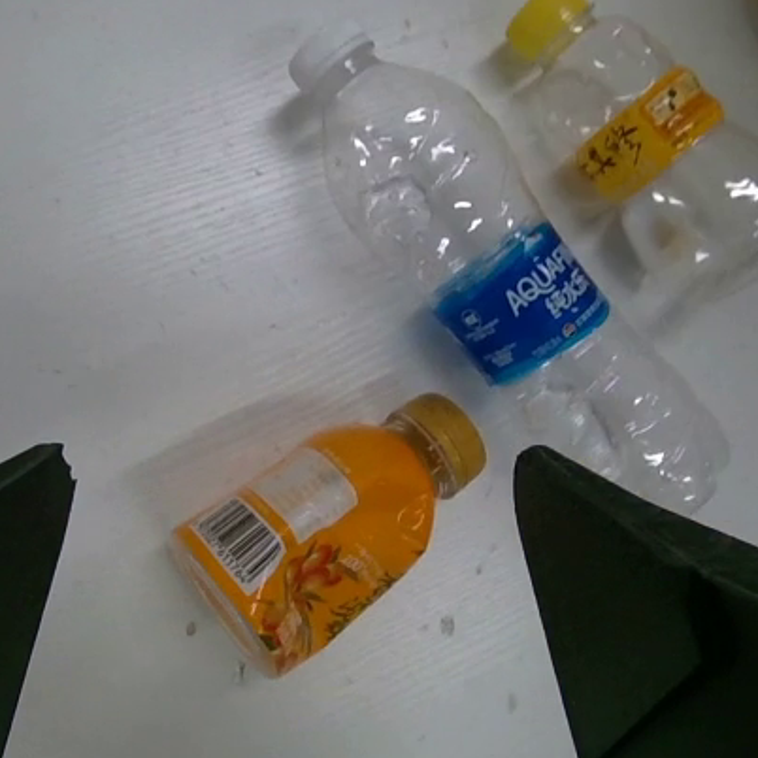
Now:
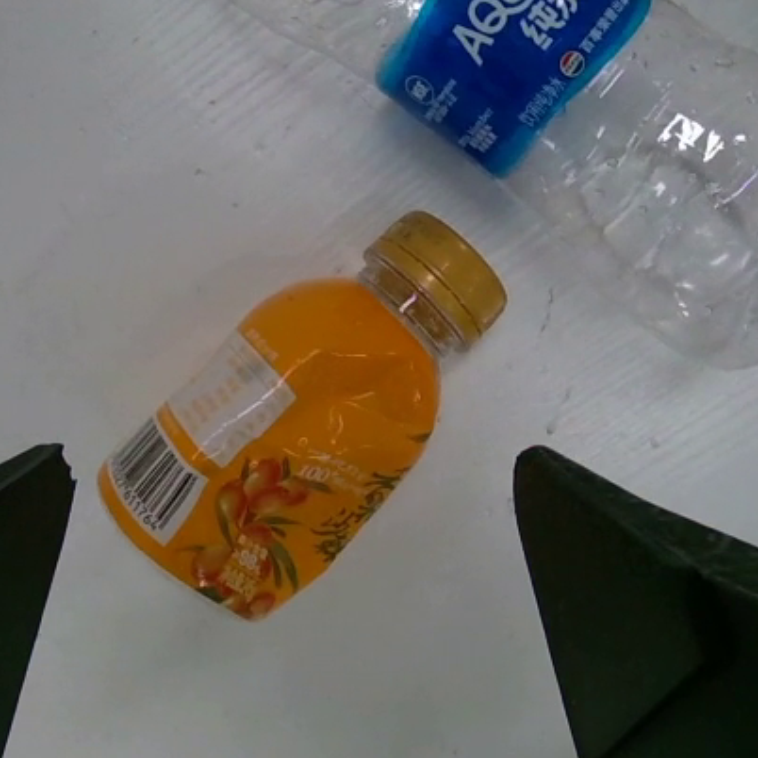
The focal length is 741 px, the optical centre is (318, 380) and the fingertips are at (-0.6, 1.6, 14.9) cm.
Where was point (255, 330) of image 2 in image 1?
[329, 449]
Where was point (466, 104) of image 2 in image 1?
[499, 336]
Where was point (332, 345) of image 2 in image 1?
[386, 471]
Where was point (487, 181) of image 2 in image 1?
[481, 385]
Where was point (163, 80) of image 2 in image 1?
[263, 255]
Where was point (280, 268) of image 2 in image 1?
[313, 410]
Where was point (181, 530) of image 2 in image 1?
[264, 586]
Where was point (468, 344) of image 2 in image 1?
[454, 492]
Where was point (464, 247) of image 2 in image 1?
[469, 423]
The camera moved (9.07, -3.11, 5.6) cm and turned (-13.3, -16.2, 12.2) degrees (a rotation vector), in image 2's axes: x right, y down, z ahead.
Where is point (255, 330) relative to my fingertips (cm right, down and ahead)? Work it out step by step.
Match in image 1: (329, 449)
Lens distortion: small
Without the rotation = (329, 449) rotated by (13.3, 16.2, -12.2) degrees = (542, 248)
Parallax in x = 542 - 255 = 287 px
Pixels from centre = 542 - 318 = 224 px
Depth = (focal length * move right - pixels from centre * move ahead) / parallax = (741 * 9.07 - 224 * 5.6) / 287 = (6720.87 - 1254.4) / 287 = 5466.47 / 287 = 19.0 cm
Right of the camera = (x - centre x) * depth / focal length = (255 - 318) * 19.0 / 741 = -1.6 cm
Down from the camera = (y - centre y) * depth / focal length = (330 - 380) * 19.0 / 741 = -1.3 cm
From the fingertips = (right, down, depth) - fingertips = (-1.6, -1.3, 19.0) - (-0.6, 1.6, 14.9) = (-1.0, -2.9, 4.1) cm
Would closing now pinch that exact spot? no
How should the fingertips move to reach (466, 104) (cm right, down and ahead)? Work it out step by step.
Match in image 1: (499, 336)
Lens distortion: small
Without the rotation = (499, 336) rotated by (13.3, 16.2, -12.2) degrees = (724, 71)
Parallax in x = 724 - 466 = 258 px
Pixels from centre = 724 - 318 = 406 px
Depth = (focal length * move right - pixels from centre * move ahead) / parallax = (741 * 9.07 - 406 * 5.6) / 258 = (6720.87 - 2273.6) / 258 = 4447.27 / 258 = 17.2 cm
Right of the camera = (x - centre x) * depth / focal length = (466 - 318) * 17.2 / 741 = 3.4 cm
Down from the camera = (y - centre y) * depth / focal length = (104 - 380) * 17.2 / 741 = -6.4 cm
From the fingertips = (right, down, depth) - fingertips = (3.4, -6.4, 17.2) - (-0.6, 1.6, 14.9) = (4.0, -8.0, 2.3) cm
Would closing now pinch that exact spot? no
